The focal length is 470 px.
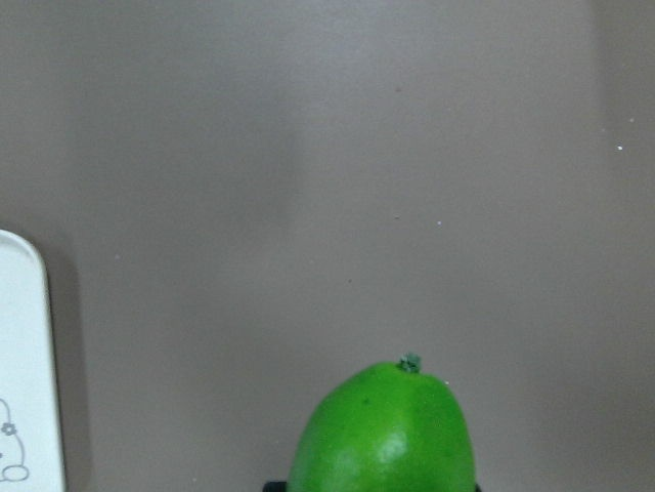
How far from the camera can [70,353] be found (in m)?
0.345

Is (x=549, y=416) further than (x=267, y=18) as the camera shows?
Yes

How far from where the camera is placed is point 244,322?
13.90 inches

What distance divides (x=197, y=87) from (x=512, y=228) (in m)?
0.258

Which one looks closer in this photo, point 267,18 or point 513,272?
point 267,18

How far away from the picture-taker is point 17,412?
342mm

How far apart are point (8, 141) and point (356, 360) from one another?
29.7cm

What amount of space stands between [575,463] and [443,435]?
310 millimetres

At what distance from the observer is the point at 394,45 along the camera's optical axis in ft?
1.151

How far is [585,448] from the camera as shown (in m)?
0.377

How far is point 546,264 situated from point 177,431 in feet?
1.009

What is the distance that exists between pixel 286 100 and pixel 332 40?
0.056 meters

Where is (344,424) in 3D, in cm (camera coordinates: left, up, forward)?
(-0.5, -5.3, 14.0)

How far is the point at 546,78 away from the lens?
1.181 ft

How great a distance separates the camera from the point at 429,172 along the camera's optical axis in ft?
1.173

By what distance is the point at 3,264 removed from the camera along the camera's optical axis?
1.107ft

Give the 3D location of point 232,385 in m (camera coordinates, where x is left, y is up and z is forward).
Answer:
(0.072, -0.106, 0.355)

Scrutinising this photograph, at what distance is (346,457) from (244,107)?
27.4 centimetres

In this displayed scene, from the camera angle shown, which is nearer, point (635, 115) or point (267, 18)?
point (267, 18)

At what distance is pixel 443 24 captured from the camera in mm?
352

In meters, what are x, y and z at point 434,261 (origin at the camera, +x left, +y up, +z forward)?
(-0.081, -0.013, 0.361)
